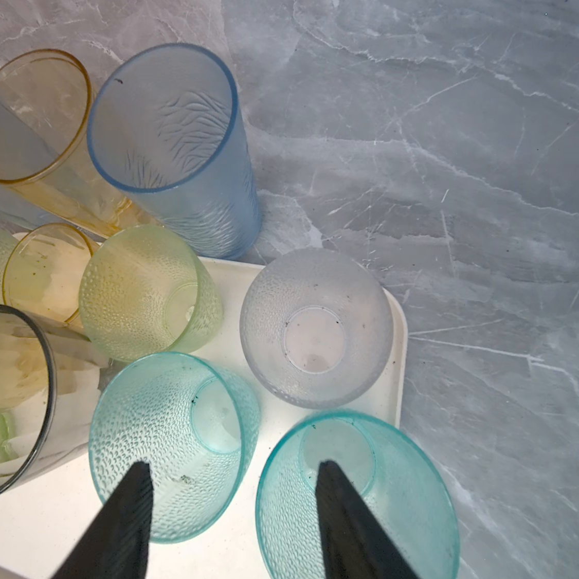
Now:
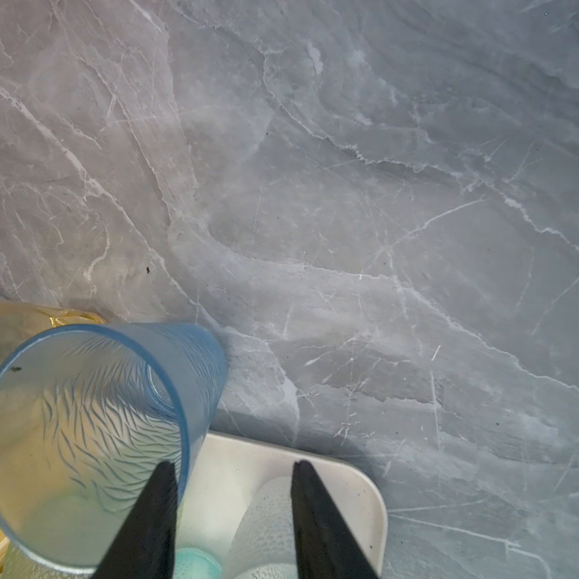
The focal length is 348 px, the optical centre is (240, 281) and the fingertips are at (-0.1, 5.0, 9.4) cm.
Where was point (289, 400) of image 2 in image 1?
[315, 243]
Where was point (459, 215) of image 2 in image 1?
[457, 90]
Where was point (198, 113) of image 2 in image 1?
[242, 42]
